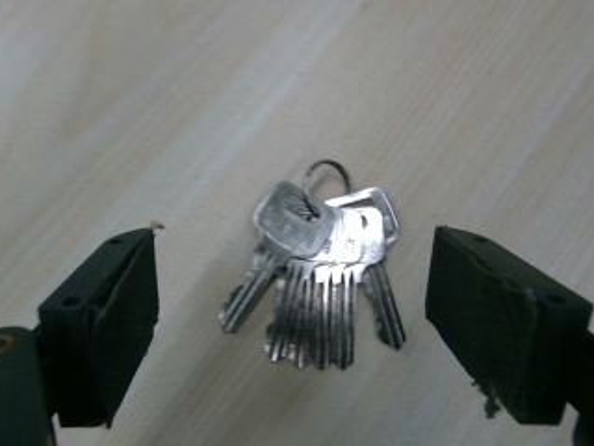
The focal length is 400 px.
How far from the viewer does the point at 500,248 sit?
8.7 cm

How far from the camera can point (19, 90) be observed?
142 mm

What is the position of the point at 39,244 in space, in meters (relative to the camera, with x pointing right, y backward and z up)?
(-0.088, -0.131, -0.007)

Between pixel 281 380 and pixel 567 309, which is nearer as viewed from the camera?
pixel 567 309

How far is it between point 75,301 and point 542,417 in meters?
0.08

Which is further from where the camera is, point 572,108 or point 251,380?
point 572,108

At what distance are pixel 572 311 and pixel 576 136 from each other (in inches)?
4.44

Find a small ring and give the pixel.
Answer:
[348, 181]

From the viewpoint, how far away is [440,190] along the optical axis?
0.14 meters

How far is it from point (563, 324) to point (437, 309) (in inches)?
1.24

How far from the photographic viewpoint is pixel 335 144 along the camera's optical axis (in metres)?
0.15

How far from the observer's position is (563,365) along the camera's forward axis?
0.224ft

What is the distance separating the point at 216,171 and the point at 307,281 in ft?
0.16

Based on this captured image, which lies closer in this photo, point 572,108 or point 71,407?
point 71,407

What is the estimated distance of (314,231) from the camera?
138 millimetres

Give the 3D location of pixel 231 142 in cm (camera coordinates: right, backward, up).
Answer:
(-2.4, -14.3, 2.9)

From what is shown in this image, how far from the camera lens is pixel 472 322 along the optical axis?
8.3 centimetres

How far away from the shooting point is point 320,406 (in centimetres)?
12.7
